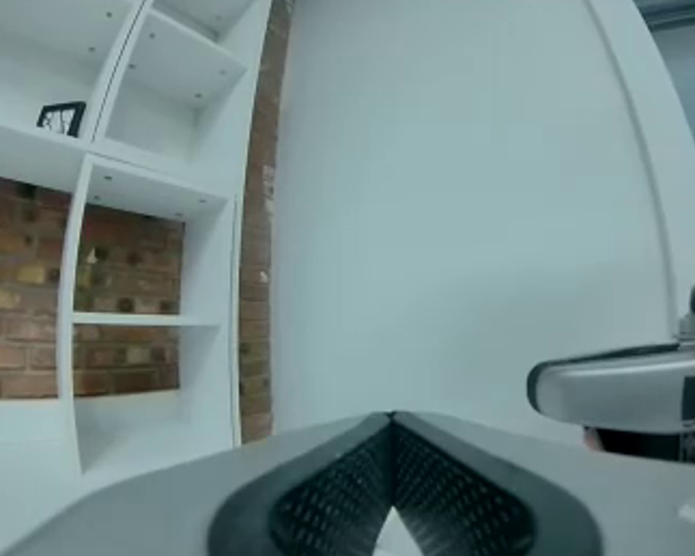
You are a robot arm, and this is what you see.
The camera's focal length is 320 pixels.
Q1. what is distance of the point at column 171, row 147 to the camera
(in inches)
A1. 30.0 in

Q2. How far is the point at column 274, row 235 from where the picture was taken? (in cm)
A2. 108.7 cm

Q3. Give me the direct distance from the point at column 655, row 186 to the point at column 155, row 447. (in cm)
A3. 105.4 cm

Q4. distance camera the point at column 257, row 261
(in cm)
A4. 104.5 cm

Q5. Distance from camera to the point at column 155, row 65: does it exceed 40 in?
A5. No

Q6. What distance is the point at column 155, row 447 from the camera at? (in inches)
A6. 21.7 in

